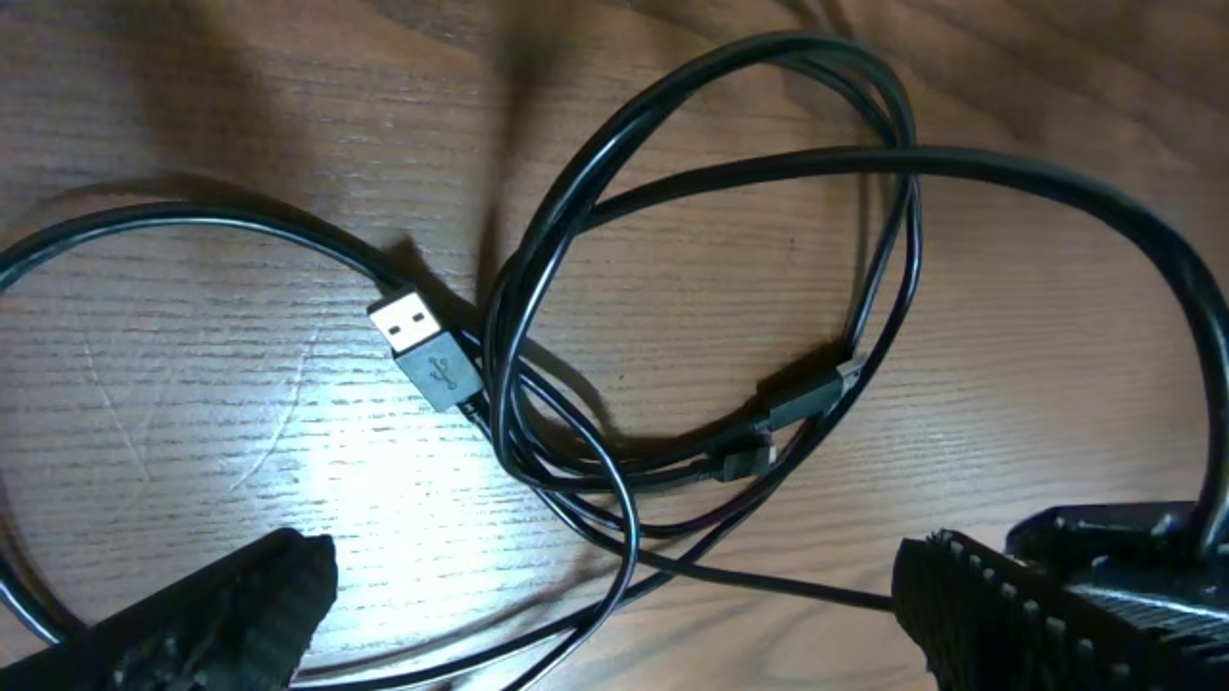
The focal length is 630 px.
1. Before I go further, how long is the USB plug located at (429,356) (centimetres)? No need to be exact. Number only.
3
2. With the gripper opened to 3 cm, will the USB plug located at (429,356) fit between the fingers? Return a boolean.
true
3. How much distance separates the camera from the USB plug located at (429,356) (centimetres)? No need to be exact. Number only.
15
